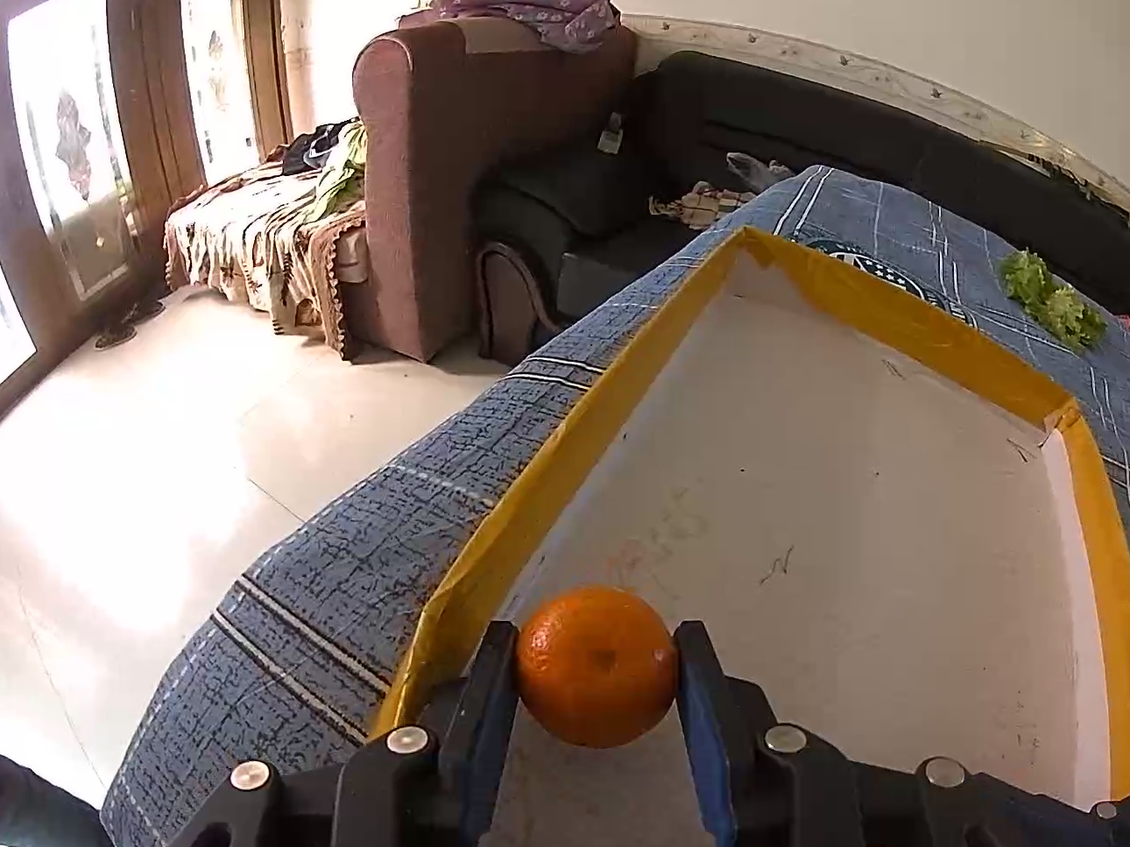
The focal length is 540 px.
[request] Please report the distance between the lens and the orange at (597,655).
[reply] 10 cm
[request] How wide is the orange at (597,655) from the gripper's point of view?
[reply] 3 cm
